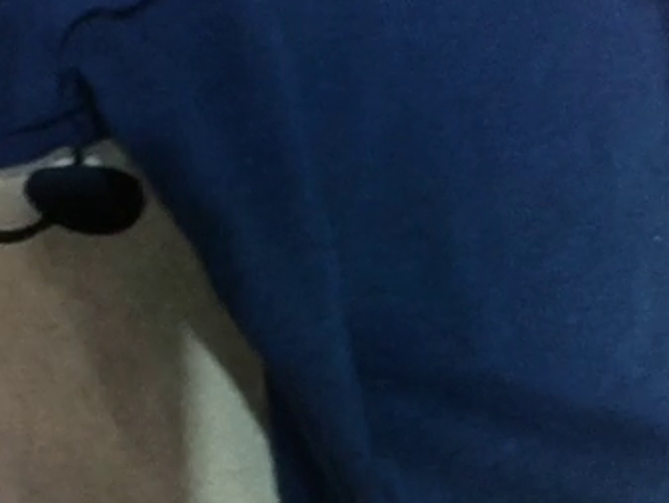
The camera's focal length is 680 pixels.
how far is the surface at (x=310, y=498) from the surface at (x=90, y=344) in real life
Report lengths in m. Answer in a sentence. A string stretched from the surface at (x=90, y=344) to the surface at (x=310, y=498) would measure 0.040 m.
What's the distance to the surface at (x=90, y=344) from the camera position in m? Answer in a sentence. The distance from the camera to the surface at (x=90, y=344) is 0.085 m.
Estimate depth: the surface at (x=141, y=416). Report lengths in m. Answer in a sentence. The range from the camera to the surface at (x=141, y=416) is 0.088 m.
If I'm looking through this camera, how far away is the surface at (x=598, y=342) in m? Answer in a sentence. The surface at (x=598, y=342) is at a depth of 0.132 m.
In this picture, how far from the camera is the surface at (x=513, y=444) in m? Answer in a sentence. The surface at (x=513, y=444) lies at roughly 0.106 m from the camera.
